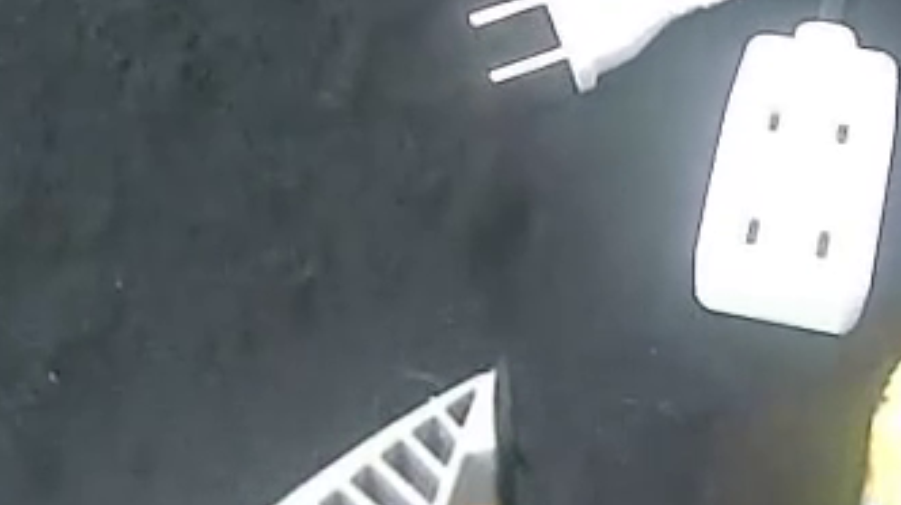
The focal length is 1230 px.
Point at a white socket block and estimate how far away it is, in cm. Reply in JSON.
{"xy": [788, 240], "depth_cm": 20.5}
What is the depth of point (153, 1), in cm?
25.0
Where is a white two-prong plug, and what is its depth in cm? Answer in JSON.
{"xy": [606, 6], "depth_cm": 23.0}
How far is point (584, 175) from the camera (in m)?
0.233
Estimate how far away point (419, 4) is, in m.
0.247
